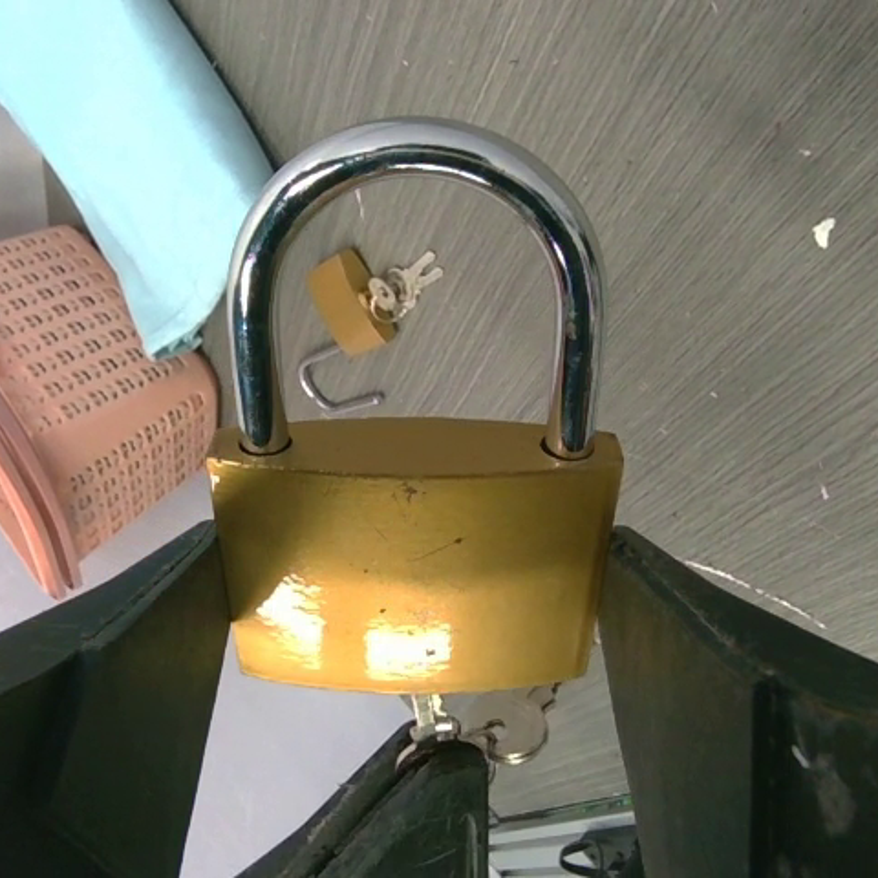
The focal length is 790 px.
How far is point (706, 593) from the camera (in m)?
0.105
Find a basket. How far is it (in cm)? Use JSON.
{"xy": [79, 439], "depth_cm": 57.3}
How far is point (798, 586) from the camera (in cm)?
34.8
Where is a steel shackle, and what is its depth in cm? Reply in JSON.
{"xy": [396, 147], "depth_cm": 10.0}
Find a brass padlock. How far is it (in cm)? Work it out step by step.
Location: (412, 529)
Endpoints: (238, 406), (593, 406)
Size in the image = 593 - 238 = 355 px
Actual size ≈ 5.4 cm
Distance = focal length × actual size / size in the image = 790 × 5.4 / 355 = 12.0 cm
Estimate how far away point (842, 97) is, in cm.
24.2
